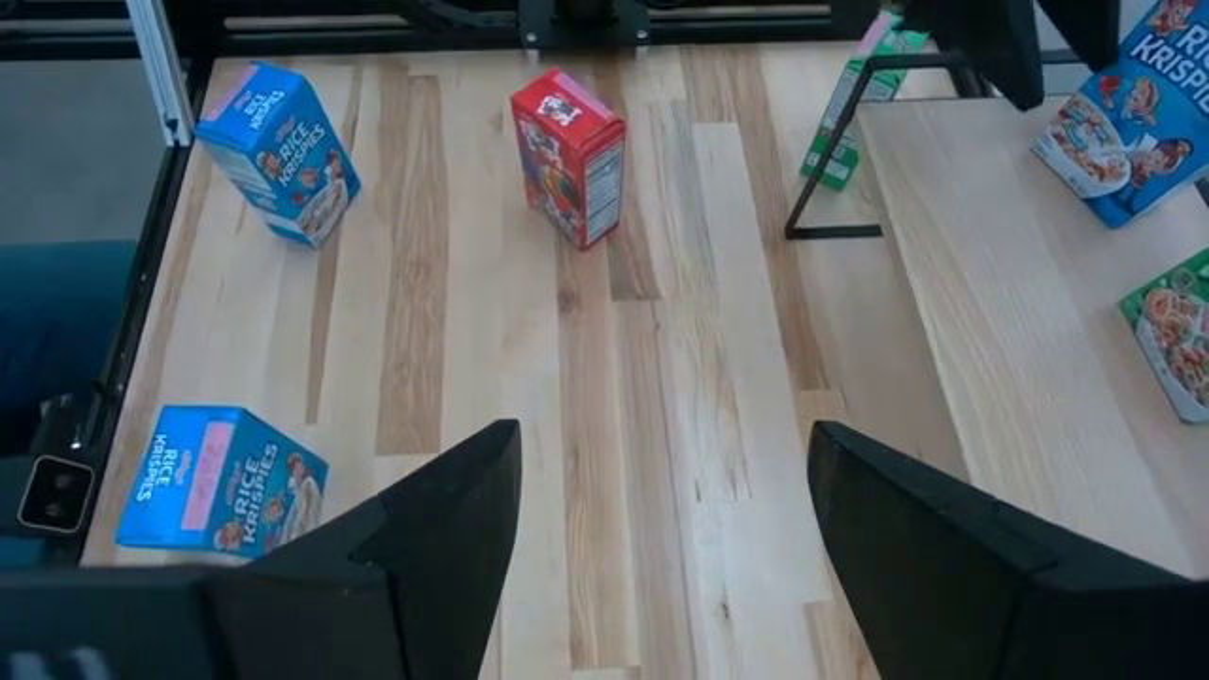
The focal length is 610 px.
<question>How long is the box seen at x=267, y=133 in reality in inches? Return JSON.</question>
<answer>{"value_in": 4.9}</answer>
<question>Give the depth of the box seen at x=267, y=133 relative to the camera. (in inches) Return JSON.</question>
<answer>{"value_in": 16.1}</answer>
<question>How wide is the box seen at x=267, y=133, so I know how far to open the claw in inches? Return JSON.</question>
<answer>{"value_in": 3.2}</answer>
